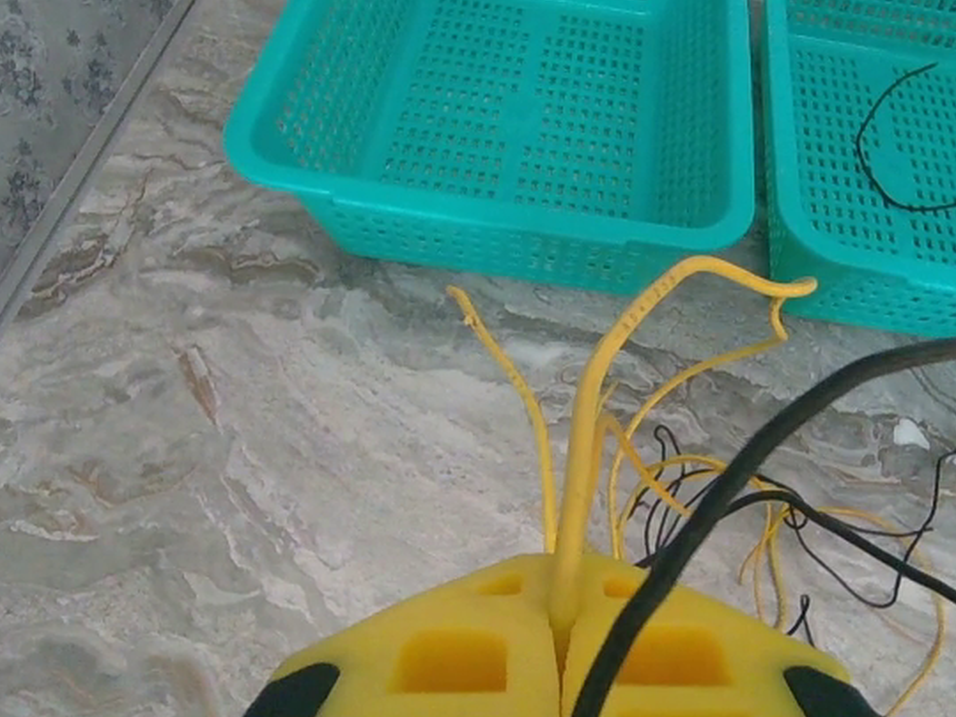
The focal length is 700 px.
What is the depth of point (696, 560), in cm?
35.9
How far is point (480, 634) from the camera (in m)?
0.072
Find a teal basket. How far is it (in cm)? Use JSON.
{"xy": [489, 89], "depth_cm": 51.2}
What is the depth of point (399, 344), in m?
0.405
